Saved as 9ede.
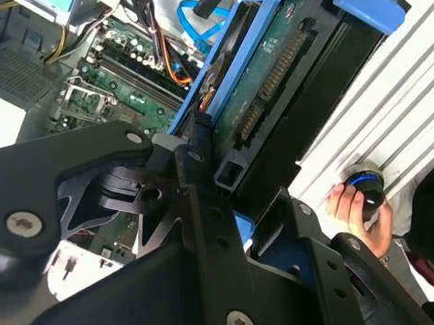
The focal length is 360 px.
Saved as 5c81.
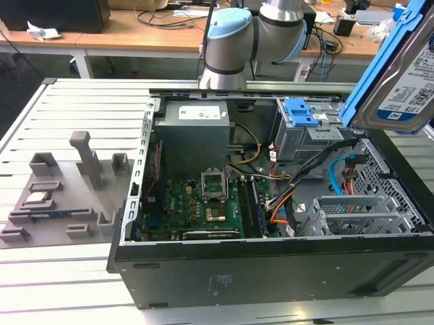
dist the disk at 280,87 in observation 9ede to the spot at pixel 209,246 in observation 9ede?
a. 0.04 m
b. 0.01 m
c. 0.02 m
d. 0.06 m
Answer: d
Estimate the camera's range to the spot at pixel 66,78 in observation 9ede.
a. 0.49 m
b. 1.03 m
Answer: a
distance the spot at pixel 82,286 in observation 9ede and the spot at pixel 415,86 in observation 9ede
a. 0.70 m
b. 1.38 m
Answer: a
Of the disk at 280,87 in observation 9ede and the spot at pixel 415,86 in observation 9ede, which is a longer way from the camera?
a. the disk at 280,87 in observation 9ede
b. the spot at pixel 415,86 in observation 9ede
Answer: b
